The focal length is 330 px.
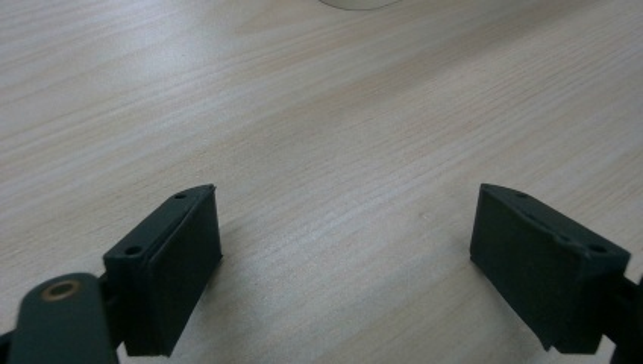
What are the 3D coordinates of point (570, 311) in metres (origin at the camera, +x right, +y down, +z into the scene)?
(0.046, 0.024, 0.061)

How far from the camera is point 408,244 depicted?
0.107 meters

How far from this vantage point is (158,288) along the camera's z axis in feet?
0.197

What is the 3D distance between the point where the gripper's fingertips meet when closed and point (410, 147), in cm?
3.4

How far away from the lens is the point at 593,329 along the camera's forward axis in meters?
0.062

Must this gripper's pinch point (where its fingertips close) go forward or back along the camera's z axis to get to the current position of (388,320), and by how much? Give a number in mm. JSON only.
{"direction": "back", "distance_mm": 17}

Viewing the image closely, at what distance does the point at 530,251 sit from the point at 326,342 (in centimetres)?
5.8

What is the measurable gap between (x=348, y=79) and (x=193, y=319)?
10.8cm

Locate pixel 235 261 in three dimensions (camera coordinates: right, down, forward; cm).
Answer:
(-2.7, 2.5, 10.4)

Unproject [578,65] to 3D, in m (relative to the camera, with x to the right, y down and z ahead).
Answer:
(0.116, -0.053, 0.148)

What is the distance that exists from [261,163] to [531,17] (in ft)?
0.506

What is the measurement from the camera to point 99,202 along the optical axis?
11.2 cm

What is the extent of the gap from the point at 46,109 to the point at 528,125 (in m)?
0.194

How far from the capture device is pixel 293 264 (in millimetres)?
103

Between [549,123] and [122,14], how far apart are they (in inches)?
7.90

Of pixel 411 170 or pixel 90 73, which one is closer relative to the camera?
pixel 411 170

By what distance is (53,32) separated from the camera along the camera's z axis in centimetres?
15.2

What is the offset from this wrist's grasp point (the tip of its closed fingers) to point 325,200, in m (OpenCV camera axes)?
(-0.008, -0.001, 0.001)

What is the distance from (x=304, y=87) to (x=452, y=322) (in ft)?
0.337

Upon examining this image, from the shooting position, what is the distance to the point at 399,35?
0.155 meters

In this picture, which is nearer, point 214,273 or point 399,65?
point 214,273

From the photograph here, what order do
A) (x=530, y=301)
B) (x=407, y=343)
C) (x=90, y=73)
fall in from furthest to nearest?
1. (x=90, y=73)
2. (x=407, y=343)
3. (x=530, y=301)

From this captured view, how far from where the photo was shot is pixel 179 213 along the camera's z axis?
0.238ft

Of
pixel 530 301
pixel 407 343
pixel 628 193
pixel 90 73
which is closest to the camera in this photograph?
pixel 530 301

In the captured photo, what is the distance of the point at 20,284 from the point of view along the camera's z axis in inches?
3.89

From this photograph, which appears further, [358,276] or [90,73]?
[90,73]

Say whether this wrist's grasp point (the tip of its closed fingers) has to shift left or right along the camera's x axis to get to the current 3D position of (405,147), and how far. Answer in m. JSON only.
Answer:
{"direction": "right", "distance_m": 0.022}
